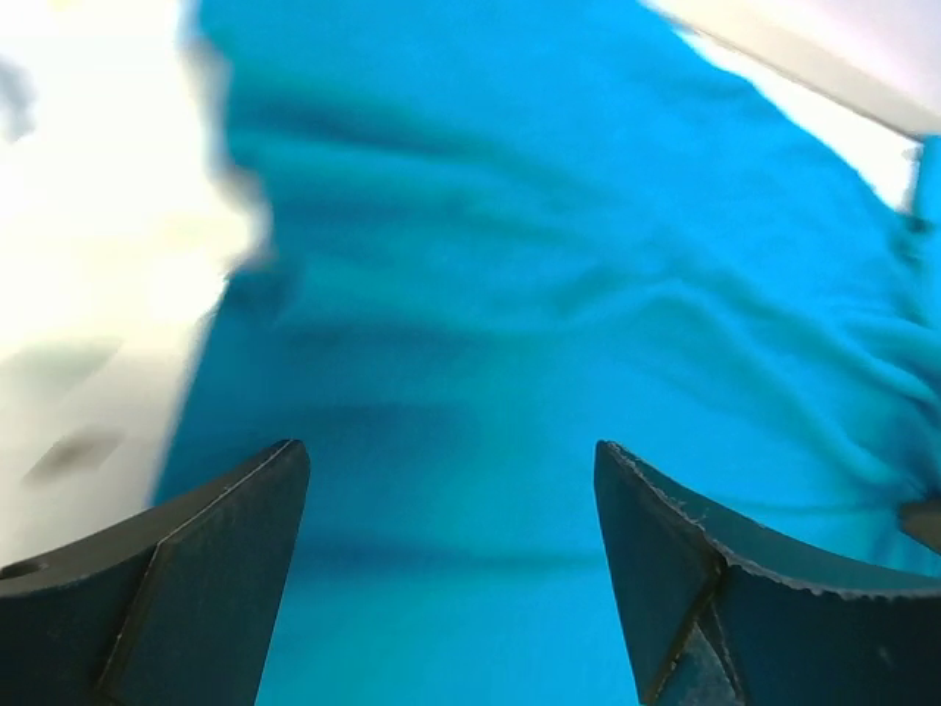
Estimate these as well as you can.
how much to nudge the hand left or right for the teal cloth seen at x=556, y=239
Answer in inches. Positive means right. 1.4
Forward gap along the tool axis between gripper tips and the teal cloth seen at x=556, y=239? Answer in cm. 8.3
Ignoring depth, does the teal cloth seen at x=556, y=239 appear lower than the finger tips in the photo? no
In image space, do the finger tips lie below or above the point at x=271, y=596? above
